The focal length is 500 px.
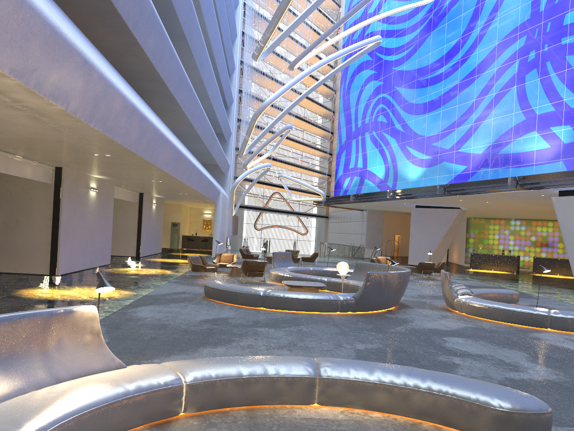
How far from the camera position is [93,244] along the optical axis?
18.8 m

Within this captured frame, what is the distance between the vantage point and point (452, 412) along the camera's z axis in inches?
182

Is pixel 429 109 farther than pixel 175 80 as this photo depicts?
Yes

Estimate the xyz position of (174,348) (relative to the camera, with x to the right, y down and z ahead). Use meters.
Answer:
(-1.65, 1.69, 7.26)

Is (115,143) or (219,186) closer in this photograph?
(115,143)

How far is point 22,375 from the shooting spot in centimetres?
402

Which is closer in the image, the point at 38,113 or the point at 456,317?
the point at 38,113

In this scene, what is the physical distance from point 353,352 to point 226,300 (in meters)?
4.72

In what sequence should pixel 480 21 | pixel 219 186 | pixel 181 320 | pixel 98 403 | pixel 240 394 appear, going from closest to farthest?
pixel 98 403, pixel 240 394, pixel 181 320, pixel 480 21, pixel 219 186

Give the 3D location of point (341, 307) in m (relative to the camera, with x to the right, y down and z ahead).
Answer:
(1.23, 1.69, 11.17)

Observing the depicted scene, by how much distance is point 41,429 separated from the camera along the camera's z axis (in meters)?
3.36

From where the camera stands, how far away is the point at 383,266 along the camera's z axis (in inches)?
582

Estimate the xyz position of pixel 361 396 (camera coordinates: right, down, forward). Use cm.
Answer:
(75, 164, 499)

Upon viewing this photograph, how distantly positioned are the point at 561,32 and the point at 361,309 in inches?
697

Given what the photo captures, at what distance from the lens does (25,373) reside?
159 inches

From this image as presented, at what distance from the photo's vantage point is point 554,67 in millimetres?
21735

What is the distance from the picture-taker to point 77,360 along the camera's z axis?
4.48m

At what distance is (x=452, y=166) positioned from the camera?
27.8m

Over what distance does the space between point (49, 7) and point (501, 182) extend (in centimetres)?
2021

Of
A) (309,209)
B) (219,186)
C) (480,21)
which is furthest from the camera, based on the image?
(309,209)

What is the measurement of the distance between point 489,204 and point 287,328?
23806 millimetres

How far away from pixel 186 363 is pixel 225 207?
31466 mm

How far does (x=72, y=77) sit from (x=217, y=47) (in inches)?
828
